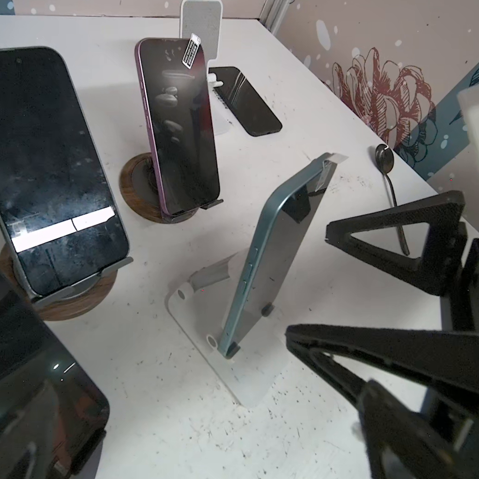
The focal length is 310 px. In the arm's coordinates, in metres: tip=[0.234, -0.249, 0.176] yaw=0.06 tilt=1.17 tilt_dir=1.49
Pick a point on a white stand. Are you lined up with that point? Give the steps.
White stand: pixel (199, 305)
Spot straight below the gripper: (128, 449)
Error right in the image ~ 0.049 m
Error up in the image ~ 0.101 m
Image right, in the arm's axes = (cos(yaw), sin(yaw)) = (cos(0.06), sin(0.06)) = (0.998, 0.060)
Image up, in the arm's axes = (-sin(yaw), cos(yaw)) = (-0.060, 0.998)
Move = error right * image right + error up * image up = 0.049 * (0.998, 0.060) + 0.101 * (-0.060, 0.998) = (0.043, 0.104) m
New position = tip + move = (0.234, -0.249) + (0.043, 0.104) = (0.277, -0.145) m
Distance to move = sqrt(0.043**2 + 0.104**2) = 0.113 m
Lined up (within 0.02 m)? 0.113 >= 0.02, so no
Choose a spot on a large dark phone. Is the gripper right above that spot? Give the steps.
Large dark phone: pixel (11, 89)
Spot straight below the gripper: (128, 449)
Error right in the image ~ -0.112 m
Error up in the image ~ 0.163 m
Image right, in the arm's axes = (cos(yaw), sin(yaw)) = (cos(0.06), sin(0.06)) = (0.998, 0.060)
Image up, in the arm's axes = (-sin(yaw), cos(yaw)) = (-0.060, 0.998)
Move = error right * image right + error up * image up = -0.112 * (0.998, 0.060) + 0.163 * (-0.060, 0.998) = (-0.122, 0.156) m
New position = tip + move = (0.234, -0.249) + (-0.122, 0.156) = (0.112, -0.093) m
Distance to move = sqrt((-0.122)**2 + 0.156**2) = 0.198 m
Lined up (within 0.02 m)? 0.198 >= 0.02, so no
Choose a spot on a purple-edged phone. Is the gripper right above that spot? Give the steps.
Purple-edged phone: pixel (172, 85)
Spot straight below the gripper: (128, 449)
Error right in the image ~ -0.011 m (as if seen from straight overhead; perspective puts the point's pixel right of the landing spot)
Error up in the image ~ 0.241 m
Image right, in the arm's axes = (cos(yaw), sin(yaw)) = (cos(0.06), sin(0.06)) = (0.998, 0.060)
Image up, in the arm's axes = (-sin(yaw), cos(yaw)) = (-0.060, 0.998)
Move = error right * image right + error up * image up = -0.011 * (0.998, 0.060) + 0.241 * (-0.060, 0.998) = (-0.025, 0.240) m
New position = tip + move = (0.234, -0.249) + (-0.025, 0.240) = (0.209, -0.009) m
Distance to move = sqrt((-0.025)**2 + 0.240**2) = 0.241 m
Lined up (within 0.02 m)? 0.241 >= 0.02, so no
